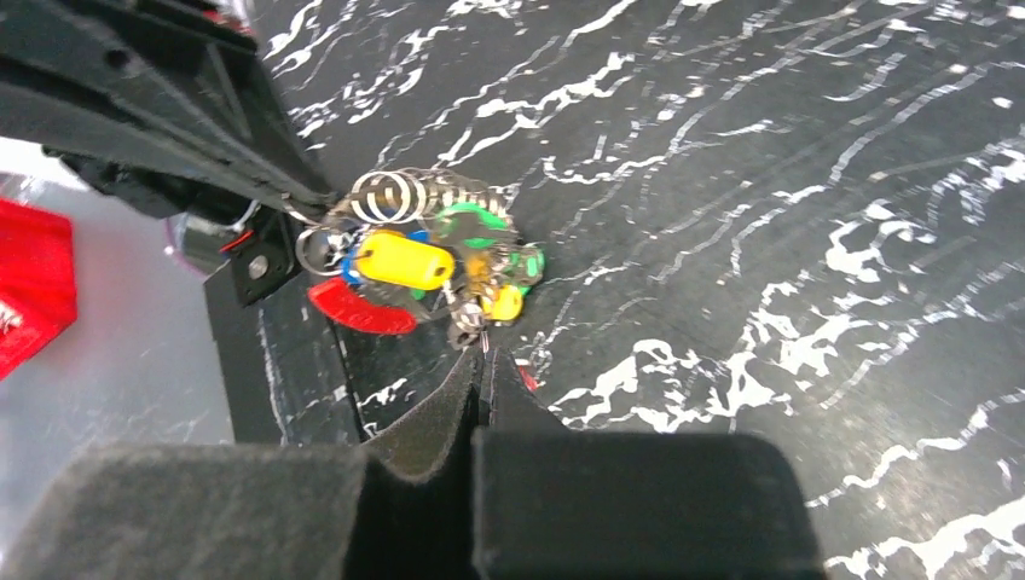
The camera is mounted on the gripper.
The yellow key at (397, 260) — how wide is it in reality? (Unit: m) Roughly is fine.
Answer: 0.02 metres
Guess the length of the yellow key at (397, 260). (Unit: m) Roughly is fine.
Answer: 0.04 metres
How far do you reckon the yellow key at (397, 260) is from the red bin at (36, 260)? (Unit: m) Roughly is fine.
Answer: 0.58 metres
The red bin at (36, 260) is how far from the camera? (Unit: m) Roughly is fine.
Answer: 0.57 metres
Where along the depth axis is the yellow key at (397, 260), counting from the camera? (Unit: m) Roughly is fine.
Answer: 0.23 metres
